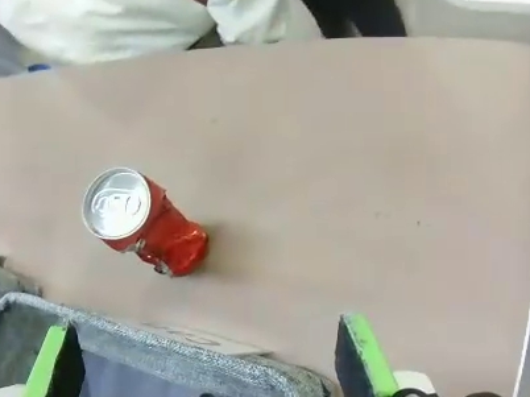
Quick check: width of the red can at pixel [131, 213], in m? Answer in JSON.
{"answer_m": 0.048}

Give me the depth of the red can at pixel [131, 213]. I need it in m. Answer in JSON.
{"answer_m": 0.315}

